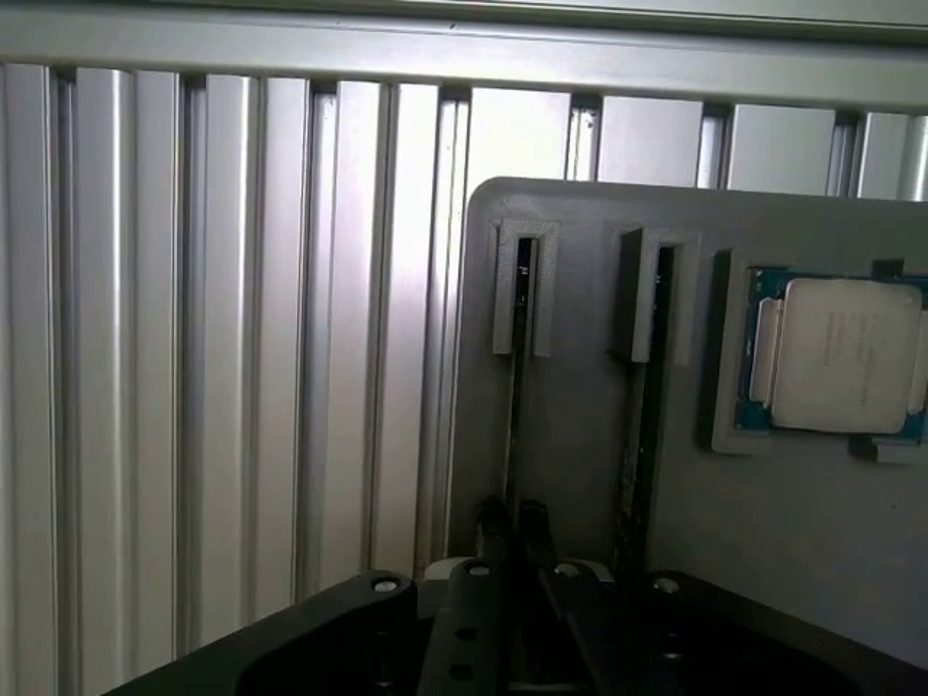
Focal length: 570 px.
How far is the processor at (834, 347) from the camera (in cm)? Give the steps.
Physical span ≈ 4.2 cm
Edges: (829, 431), (839, 278)
Span in the image = √((839 − 829)² + (431 − 278)²) = 153 px
Distance = focal length × physical span / span in the image = 570 × 4.2 / 153 = 15.6 cm
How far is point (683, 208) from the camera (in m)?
0.166
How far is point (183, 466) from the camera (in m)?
0.190
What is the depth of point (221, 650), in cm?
8.0
